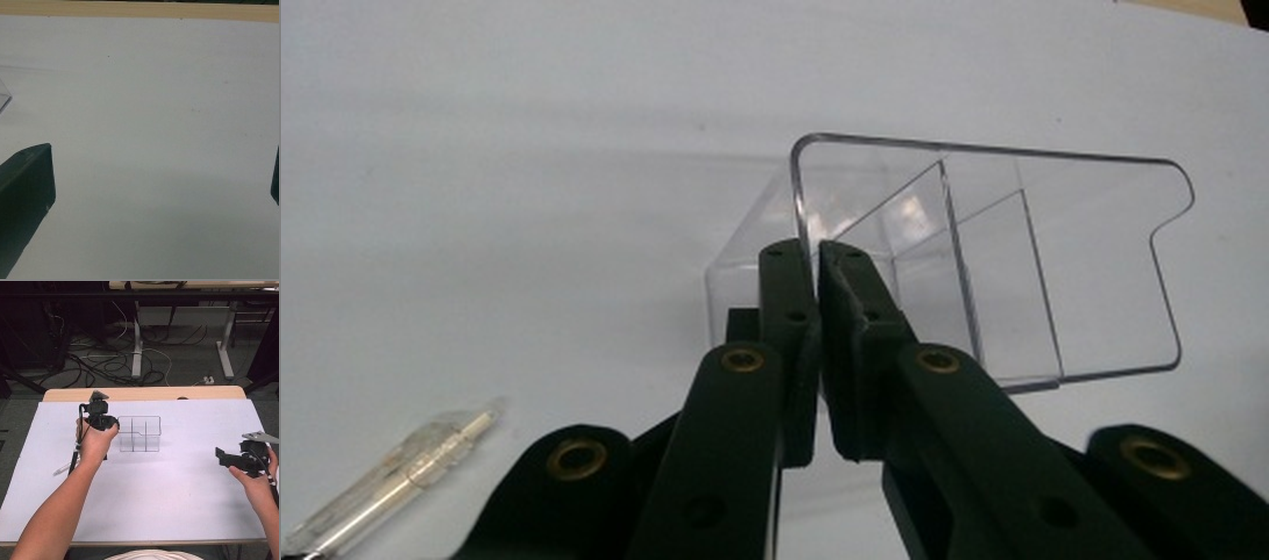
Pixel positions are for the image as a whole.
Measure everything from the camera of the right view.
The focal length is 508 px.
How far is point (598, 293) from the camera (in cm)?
19.1
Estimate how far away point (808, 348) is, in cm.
8.5
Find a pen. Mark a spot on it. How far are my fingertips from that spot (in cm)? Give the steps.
Where the fingertips would meet: at (818, 313), depth ≈ 11.4 cm
Pen: at (398, 479), depth ≈ 15.8 cm
Forward = object depth − fingertip depth = 15.8 − 11.4 = 4.4 cm
Right of the fingertips ≈ -12.8 cm
Down from the fingertips ≈ 5.5 cm
Distance = √(forward² + right² + down²) = √(4.4² + (-12.8)² + 5.5²) = 14.6 cm
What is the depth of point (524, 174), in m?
0.192
